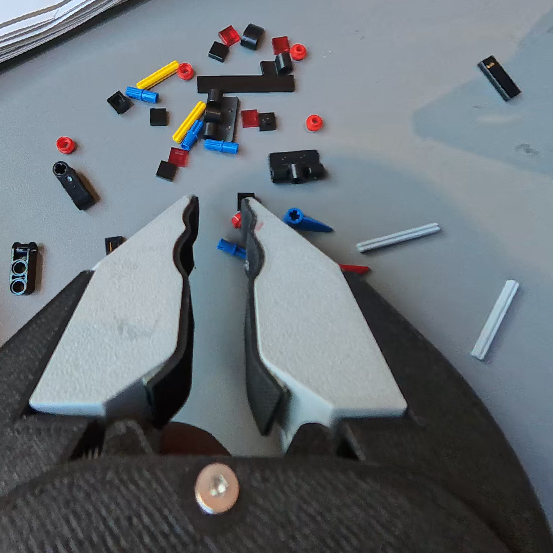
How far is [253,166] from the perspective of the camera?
170 millimetres

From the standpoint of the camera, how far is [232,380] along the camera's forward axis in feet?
0.534

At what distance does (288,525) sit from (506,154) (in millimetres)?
202

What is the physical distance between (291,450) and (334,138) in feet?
0.500

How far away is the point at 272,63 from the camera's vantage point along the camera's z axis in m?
0.171

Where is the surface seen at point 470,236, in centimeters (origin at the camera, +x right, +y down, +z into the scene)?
(8.8, -2.1, 18.7)

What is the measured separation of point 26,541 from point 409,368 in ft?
0.218

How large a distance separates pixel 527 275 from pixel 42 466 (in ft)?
0.673

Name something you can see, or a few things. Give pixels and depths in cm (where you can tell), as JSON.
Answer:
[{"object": "blue pin", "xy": [229, 246], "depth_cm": 15.9}, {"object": "black plate", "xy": [498, 84], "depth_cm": 19.1}, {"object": "red bush", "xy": [235, 219]}]

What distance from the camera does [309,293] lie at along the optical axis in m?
0.091

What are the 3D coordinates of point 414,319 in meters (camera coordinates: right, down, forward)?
(0.060, 0.017, 0.180)

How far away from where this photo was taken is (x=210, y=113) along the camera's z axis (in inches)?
6.26

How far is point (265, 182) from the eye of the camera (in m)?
0.170

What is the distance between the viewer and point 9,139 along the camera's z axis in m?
0.148

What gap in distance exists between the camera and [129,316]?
0.078 m
